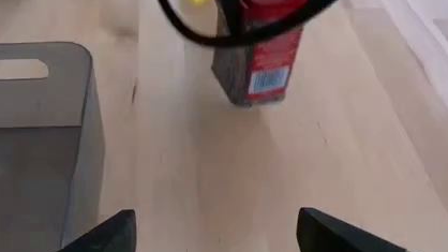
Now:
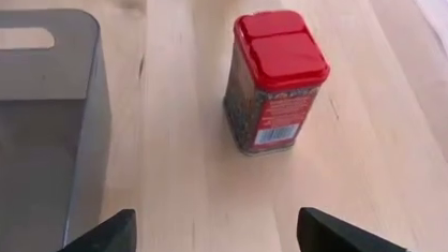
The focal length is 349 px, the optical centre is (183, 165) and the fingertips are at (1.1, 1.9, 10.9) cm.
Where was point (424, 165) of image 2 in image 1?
[411, 186]
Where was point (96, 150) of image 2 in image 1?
[91, 172]
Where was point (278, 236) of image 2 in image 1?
[266, 246]
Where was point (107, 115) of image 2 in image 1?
[101, 140]
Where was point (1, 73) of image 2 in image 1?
out of view
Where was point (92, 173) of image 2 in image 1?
[88, 194]
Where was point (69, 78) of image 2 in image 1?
[63, 106]
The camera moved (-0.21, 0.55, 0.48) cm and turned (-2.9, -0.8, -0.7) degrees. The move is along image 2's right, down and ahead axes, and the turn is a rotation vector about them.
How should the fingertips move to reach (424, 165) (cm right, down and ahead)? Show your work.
In image 1: (411, 186)
Lens distortion: small
Without the rotation = (411, 186) rotated by (2.9, 0.8, 0.7) degrees = (417, 171)
Disparity in x = 417 − 424 = -7 px, too small to triangulate
Depth by eye ≈ 26.7 cm
Right of the camera ≈ 18.7 cm
Down from the camera ≈ 0.1 cm
From the fingertips = (right, down, depth) − fingertips = (18.7, 0.1, 26.7) − (1.1, 1.9, 10.9) = (17.6, -1.8, 15.8) cm
Would closing now pinch that exact spot? no
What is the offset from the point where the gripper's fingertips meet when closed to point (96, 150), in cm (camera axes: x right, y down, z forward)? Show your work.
In image 1: (91, 172)
Lens distortion: small
Without the rotation = (91, 172) rotated by (2.9, 0.8, 0.7) degrees = (96, 153)
Disparity in y = 153 − 150 = 3 px, too small to triangulate
Depth by eye ≈ 23.0 cm
Right of the camera = (x − centre x) × depth ÷ focal length = (96 − 183) × 23.0 ÷ 349 = -5.7 cm
Down from the camera = (y − centre y) × depth ÷ focal length = (150 − 165) × 23.0 ÷ 349 = -1.0 cm
From the fingertips = (right, down, depth) − fingertips = (-5.7, -1.0, 23.0) − (1.1, 1.9, 10.9) = (-6.8, -2.9, 12.1) cm
Would closing now pinch that exact spot? no
